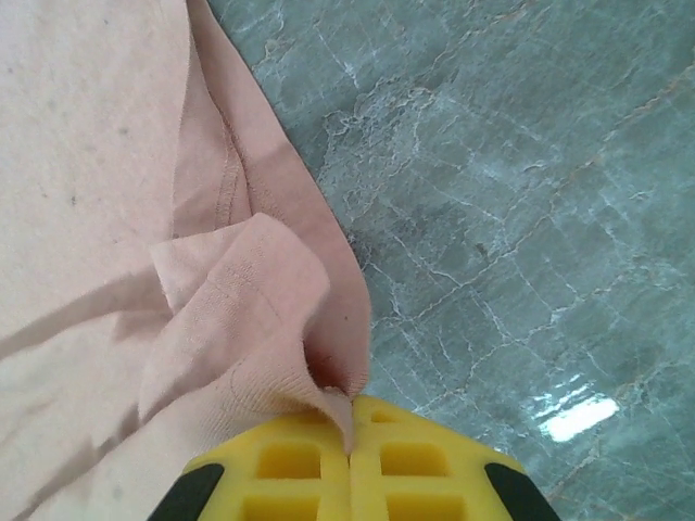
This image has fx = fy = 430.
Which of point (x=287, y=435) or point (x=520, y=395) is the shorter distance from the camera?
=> The closer one is point (x=287, y=435).
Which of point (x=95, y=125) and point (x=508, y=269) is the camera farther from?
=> Point (x=95, y=125) is further.
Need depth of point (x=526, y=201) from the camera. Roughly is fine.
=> Roughly 167 mm.
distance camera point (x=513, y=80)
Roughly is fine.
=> Depth: 166 mm.
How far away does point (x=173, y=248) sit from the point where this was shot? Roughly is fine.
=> About 180 mm.
